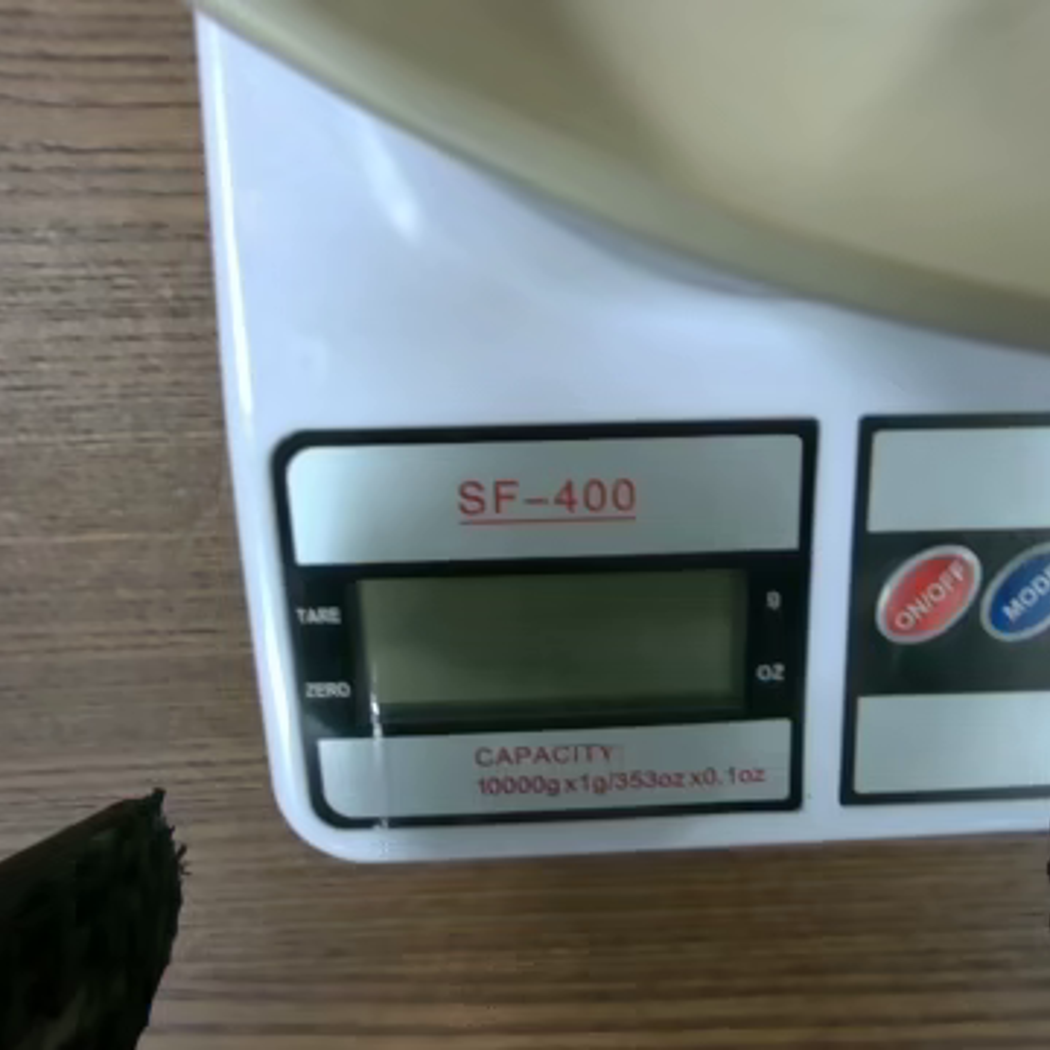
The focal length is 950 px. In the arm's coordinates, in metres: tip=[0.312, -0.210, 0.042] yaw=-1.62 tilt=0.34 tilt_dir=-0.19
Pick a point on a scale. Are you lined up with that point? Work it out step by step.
Scale: at (742, 567)
Going straight down, the gripper lands at: (618, 746)
Gap right in the image ≈ 0.015 m
Gap up in the image ≈ 0.026 m
Image right, in the arm's axes = (cos(yaw), sin(yaw)) = (cos(-1.62), sin(-1.62)) = (-0.049, -0.999)
Image up, in the arm's axes = (-sin(yaw), cos(yaw)) = (0.999, -0.049)
Move = gap right · image right + gap up · image up = 0.015 · (-0.049, -0.999) + 0.026 · (0.999, -0.049) = (0.025, -0.016) m
Goal = tip + move = (0.312, -0.210) + (0.025, -0.016) = (0.337, -0.226) m
Length of the move = √(0.025² + (-0.016)²) = 0.030 m
Lined up (within 0.02 m)? 0.030 ≥ 0.02, so no
